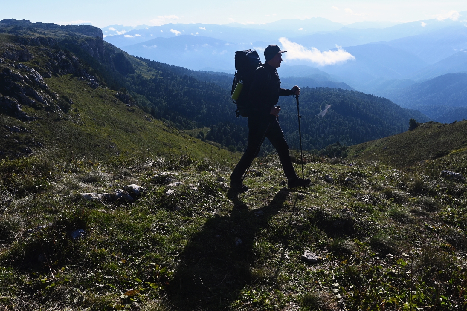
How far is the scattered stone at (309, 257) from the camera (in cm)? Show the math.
Edges: (302, 254), (318, 261)
True size ≈ 29.1 cm
Size in pixels = √((318 - 302)² + (261 - 254)²) = 17 px
Focal length ≈ 270 px
Depth = focal length × true size / size in pixels = 270 × 29.1 / 17 = 462.2 cm
